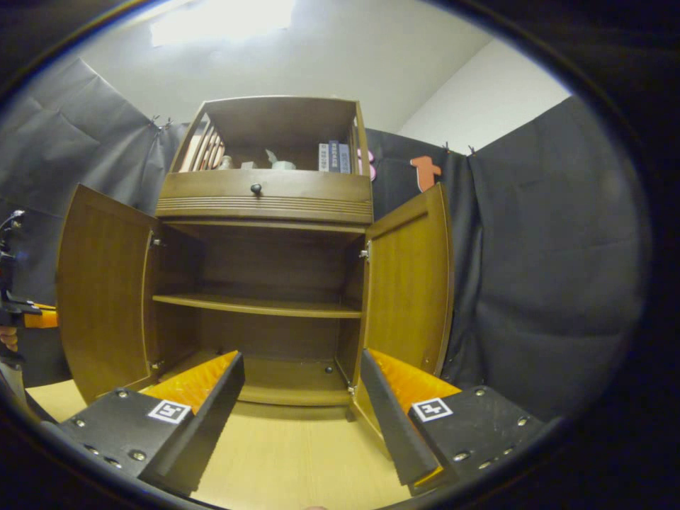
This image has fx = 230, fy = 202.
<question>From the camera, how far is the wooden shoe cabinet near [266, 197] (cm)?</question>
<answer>49.4 cm</answer>
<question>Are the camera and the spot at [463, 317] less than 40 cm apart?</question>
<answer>no</answer>
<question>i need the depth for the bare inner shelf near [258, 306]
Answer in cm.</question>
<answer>48.7 cm</answer>
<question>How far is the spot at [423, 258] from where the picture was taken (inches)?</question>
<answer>11.7 in</answer>
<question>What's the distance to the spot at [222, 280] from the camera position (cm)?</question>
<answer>73.5 cm</answer>
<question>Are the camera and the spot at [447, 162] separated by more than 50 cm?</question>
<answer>yes</answer>
